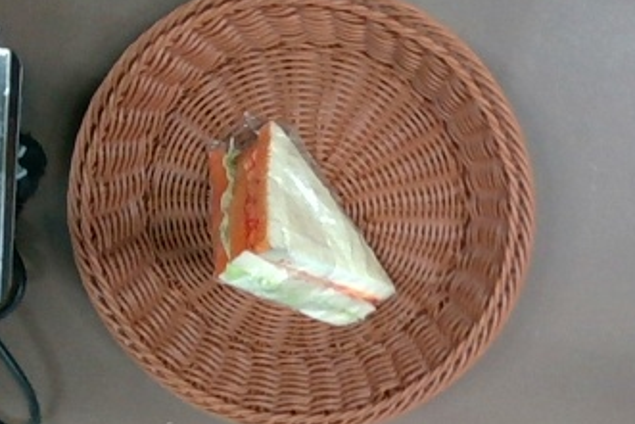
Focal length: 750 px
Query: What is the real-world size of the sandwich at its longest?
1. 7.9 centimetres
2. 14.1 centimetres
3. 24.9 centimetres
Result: 2.
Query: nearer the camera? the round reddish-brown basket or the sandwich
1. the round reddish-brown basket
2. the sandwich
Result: 2.
